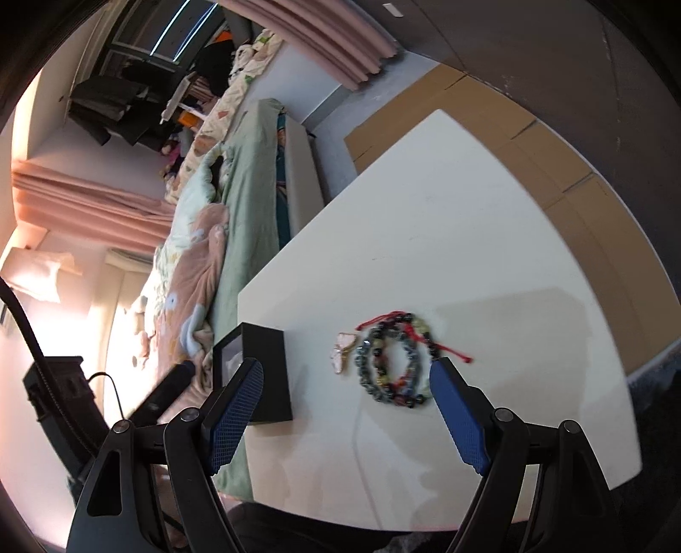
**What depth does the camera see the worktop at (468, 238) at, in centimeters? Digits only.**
18.0

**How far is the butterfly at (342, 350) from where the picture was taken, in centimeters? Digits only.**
24.6

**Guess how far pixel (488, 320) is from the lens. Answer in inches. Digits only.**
6.2

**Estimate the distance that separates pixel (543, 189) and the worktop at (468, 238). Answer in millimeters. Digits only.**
558

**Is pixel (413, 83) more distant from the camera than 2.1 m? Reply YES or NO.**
NO

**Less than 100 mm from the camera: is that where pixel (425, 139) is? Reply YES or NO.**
NO

